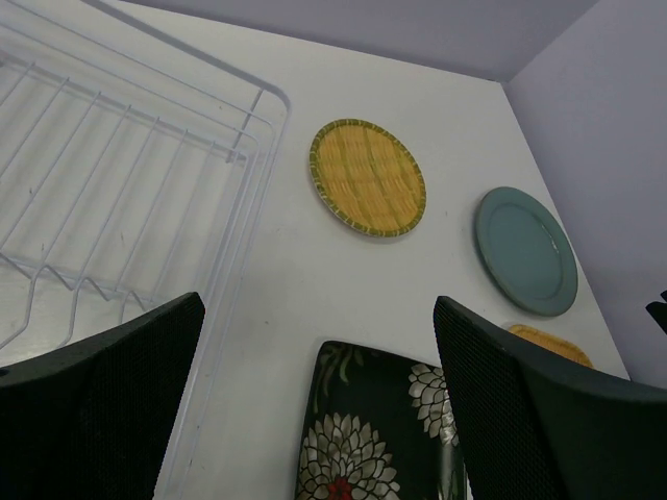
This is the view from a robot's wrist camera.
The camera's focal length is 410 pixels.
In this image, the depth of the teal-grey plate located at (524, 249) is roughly 652 mm.
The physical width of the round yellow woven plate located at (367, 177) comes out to 175 mm.
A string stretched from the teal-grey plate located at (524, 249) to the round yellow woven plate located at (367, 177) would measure 297 mm.
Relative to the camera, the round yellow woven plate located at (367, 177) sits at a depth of 550 mm.
